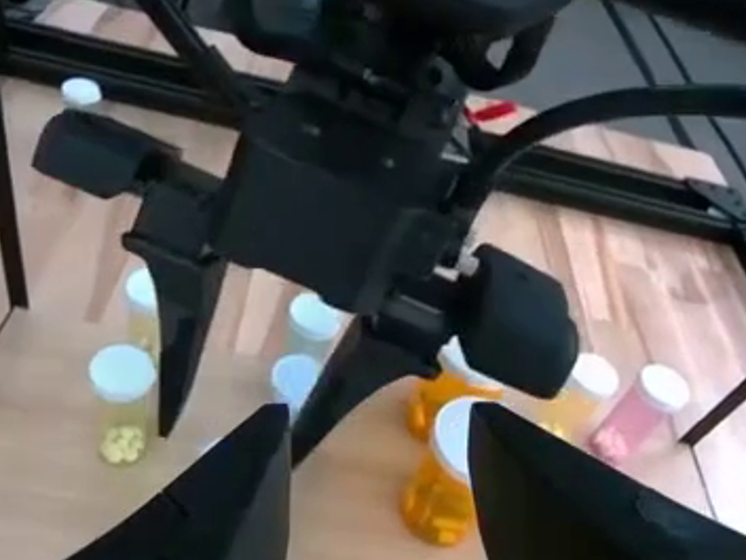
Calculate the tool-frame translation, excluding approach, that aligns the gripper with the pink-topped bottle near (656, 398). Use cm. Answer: right: 15.6cm; down: 10.3cm
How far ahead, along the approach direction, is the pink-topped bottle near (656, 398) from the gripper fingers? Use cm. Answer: about 21.6cm
